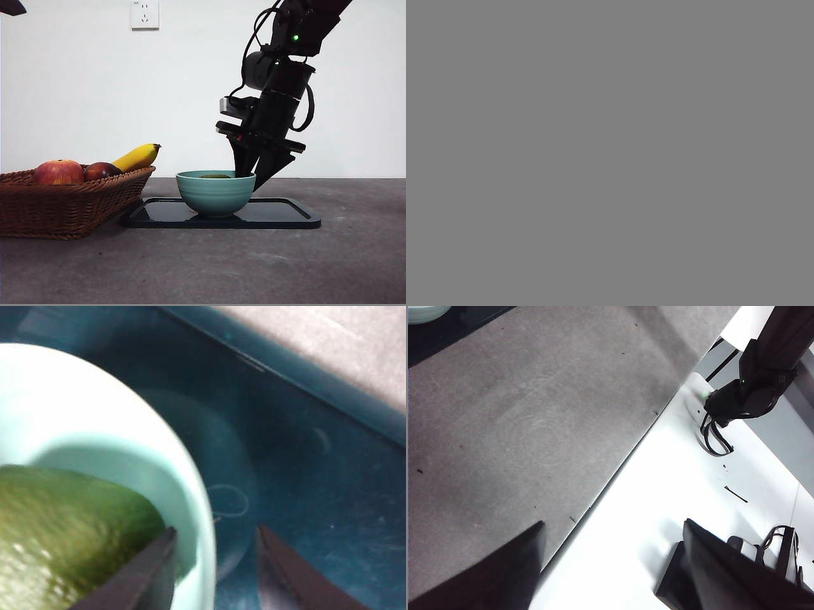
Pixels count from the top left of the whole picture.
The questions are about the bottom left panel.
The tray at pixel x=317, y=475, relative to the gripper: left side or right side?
Right, judging by the image.

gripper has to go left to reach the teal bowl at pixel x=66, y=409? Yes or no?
Yes

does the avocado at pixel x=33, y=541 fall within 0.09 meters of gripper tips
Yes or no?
Yes

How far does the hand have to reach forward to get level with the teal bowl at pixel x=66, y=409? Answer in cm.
Roughly 2.5 centimeters ahead of the tips.

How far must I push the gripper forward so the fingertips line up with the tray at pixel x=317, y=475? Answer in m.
I'd say 0.029 meters.

